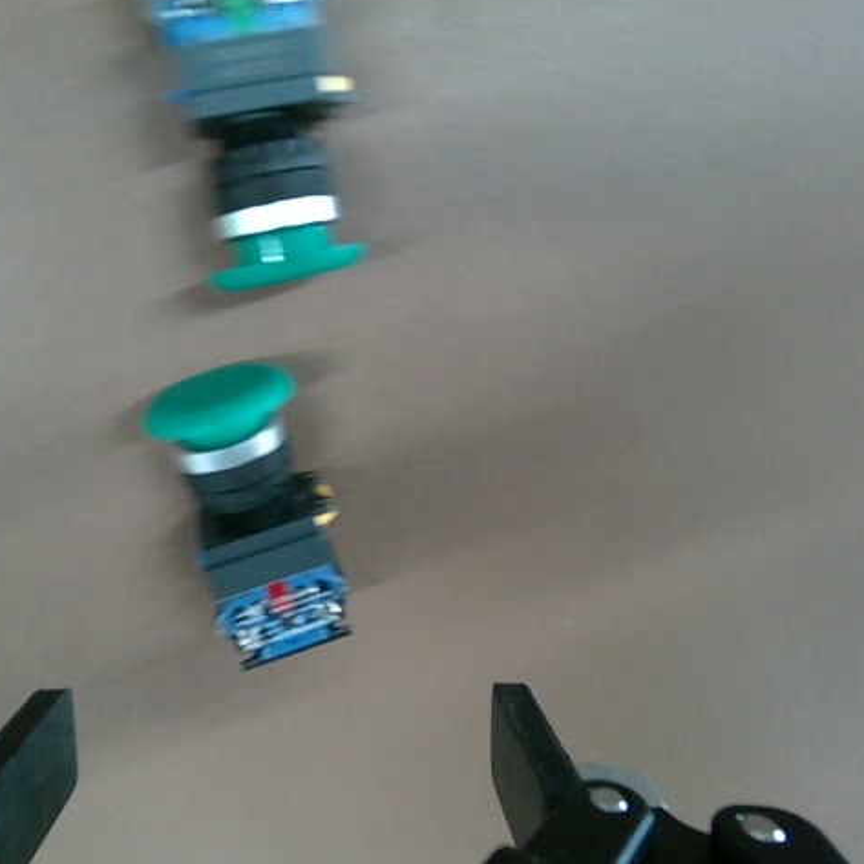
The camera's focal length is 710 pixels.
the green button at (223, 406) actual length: 4.1 centimetres
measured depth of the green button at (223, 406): 18.2 centimetres
